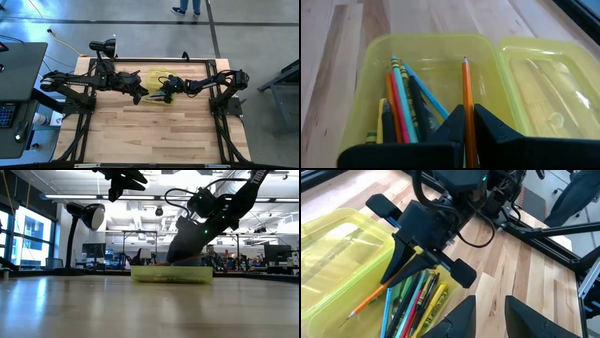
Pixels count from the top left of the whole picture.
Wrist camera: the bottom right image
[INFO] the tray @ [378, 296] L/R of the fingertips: left
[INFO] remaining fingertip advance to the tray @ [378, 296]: 18.5 centimeters
